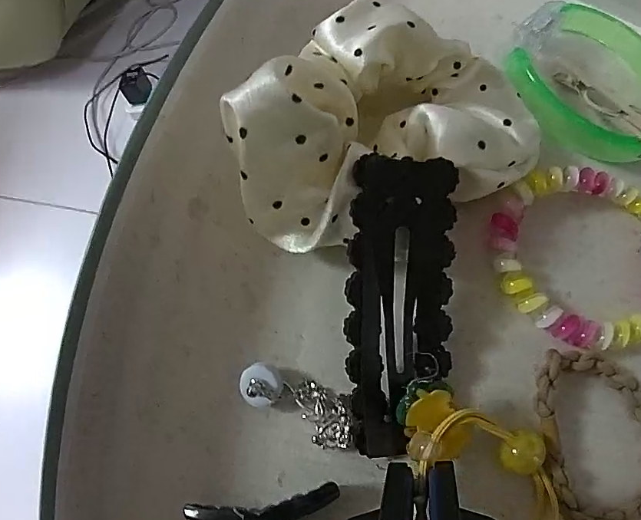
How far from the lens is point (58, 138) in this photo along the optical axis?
0.874 m

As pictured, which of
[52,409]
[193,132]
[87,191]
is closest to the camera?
[52,409]

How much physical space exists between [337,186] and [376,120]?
3.1cm

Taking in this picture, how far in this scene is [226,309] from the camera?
0.143 meters

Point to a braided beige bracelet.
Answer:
(603,445)

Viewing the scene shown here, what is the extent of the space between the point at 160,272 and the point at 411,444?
9.4 centimetres

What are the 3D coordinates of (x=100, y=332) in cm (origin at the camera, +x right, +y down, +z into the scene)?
(-6.4, 1.8, 12.6)

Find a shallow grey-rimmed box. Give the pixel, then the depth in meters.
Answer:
(127, 260), 0.136 meters

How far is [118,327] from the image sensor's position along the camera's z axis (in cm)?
13.6

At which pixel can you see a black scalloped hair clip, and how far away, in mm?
[399,291], 123 mm

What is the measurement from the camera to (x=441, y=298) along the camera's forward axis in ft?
0.407

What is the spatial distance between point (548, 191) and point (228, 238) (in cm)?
10.3

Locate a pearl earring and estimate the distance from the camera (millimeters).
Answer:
(260, 386), 127 millimeters

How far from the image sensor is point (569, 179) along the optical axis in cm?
14.0

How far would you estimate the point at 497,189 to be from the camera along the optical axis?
13.4 centimetres

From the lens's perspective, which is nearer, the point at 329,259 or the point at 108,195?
the point at 108,195

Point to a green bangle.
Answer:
(603, 84)

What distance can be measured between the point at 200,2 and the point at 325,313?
1055mm

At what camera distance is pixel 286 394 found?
13.3 centimetres

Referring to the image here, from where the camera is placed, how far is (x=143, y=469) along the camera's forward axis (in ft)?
0.431

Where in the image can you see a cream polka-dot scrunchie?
[358,106]

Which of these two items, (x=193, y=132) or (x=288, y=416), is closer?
(x=288, y=416)

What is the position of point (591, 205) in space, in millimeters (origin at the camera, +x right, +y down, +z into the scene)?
(91, -22, 144)
